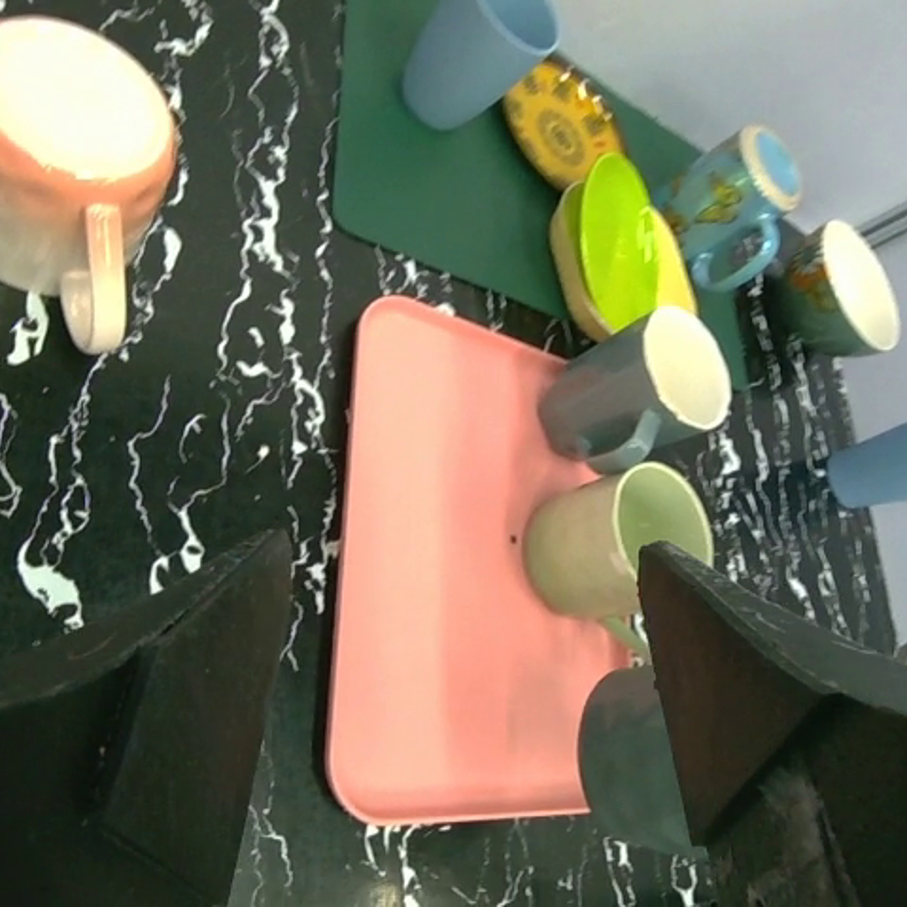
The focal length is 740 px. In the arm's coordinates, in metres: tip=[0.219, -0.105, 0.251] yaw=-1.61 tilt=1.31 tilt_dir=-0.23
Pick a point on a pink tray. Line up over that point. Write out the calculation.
Pink tray: pixel (465, 681)
Spot straight below the gripper: (153, 660)
Gap right in the image ≈ 0.175 m
Gap up in the image ≈ 0.003 m
Image right, in the arm's axes = (cos(yaw), sin(yaw)) = (cos(-1.61), sin(-1.61)) = (-0.039, -0.999)
Image up, in the arm's axes = (-sin(yaw), cos(yaw)) = (0.999, -0.039)
Move = gap right * image right + gap up * image up = 0.175 * (-0.039, -0.999) + 0.003 * (0.999, -0.039) = (-0.004, -0.175) m
New position = tip + move = (0.219, -0.105) + (-0.004, -0.175) = (0.215, -0.280) m
Length of the move = sqrt((-0.004)^2 + (-0.175)^2) = 0.175 m
Lined up to begin with (within 0.02 m)? 0.175 >= 0.02, so no
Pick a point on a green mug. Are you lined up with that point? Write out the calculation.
Green mug: pixel (586, 533)
Spot straight below the gripper: (153, 660)
Gap right in the image ≈ 0.216 m
Gap up in the image ≈ 0.085 m
Image right, in the arm's axes = (cos(yaw), sin(yaw)) = (cos(-1.61), sin(-1.61)) = (-0.039, -0.999)
Image up, in the arm's axes = (-sin(yaw), cos(yaw)) = (0.999, -0.039)
Move = gap right * image right + gap up * image up = 0.216 * (-0.039, -0.999) + 0.085 * (0.999, -0.039) = (0.076, -0.219) m
New position = tip + move = (0.219, -0.105) + (0.076, -0.219) = (0.295, -0.324) m
Length of the move = sqrt(0.076^2 + (-0.219)^2) = 0.232 m
Lined up (within 0.02 m)? 0.232 >= 0.02, so no
